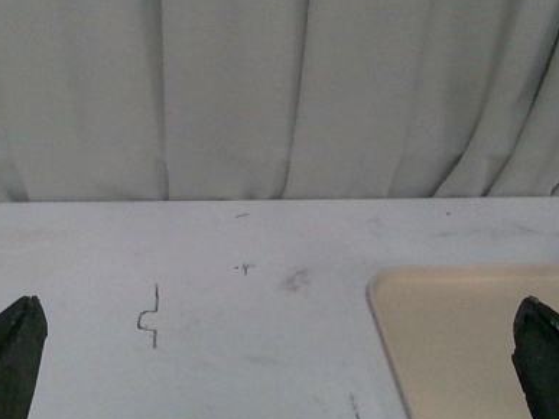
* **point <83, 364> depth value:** 40.6 centimetres.
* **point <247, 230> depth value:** 55.9 centimetres.
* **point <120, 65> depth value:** 47.5 centimetres.
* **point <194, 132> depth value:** 52.4 centimetres.
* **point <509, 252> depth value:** 56.0 centimetres.
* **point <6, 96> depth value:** 47.3 centimetres.
